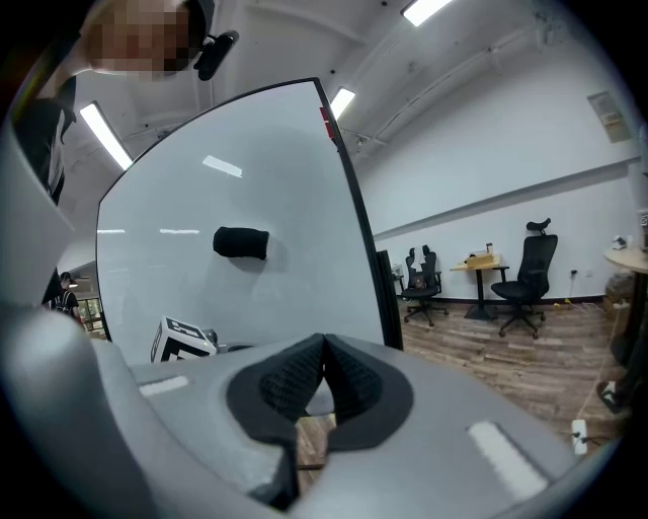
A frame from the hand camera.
The eraser at [242, 242] is at a depth of 10.4 in.
From the camera's viewpoint, the closer of point [451, 232] and point [346, 242] is point [346, 242].
Looking at the whiteboard at [252, 293] and point [446, 341], what sits nearer the lens is the whiteboard at [252, 293].
Of point [423, 204] and point [211, 278], the camera is closer to point [211, 278].
